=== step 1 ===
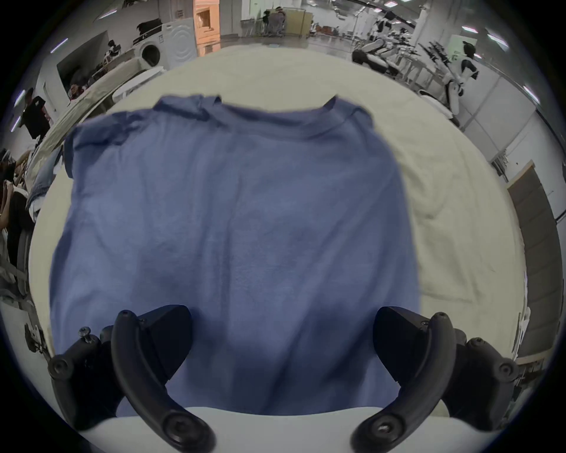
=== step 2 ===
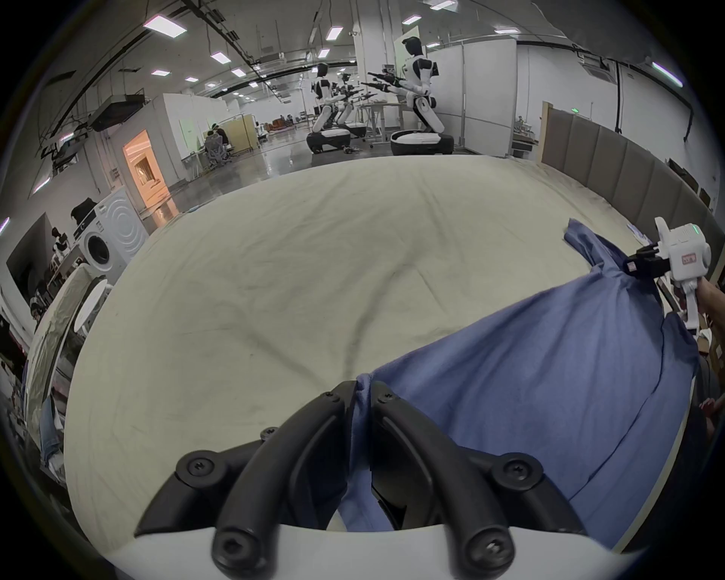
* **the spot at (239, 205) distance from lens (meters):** 0.52
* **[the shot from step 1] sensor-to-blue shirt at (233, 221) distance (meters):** 0.11
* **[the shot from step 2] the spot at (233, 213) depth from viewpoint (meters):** 0.49
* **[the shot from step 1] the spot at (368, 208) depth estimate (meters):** 0.13
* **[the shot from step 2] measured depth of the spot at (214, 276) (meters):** 0.30
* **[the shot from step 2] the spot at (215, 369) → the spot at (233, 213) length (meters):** 0.47
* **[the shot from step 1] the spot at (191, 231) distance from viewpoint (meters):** 0.11
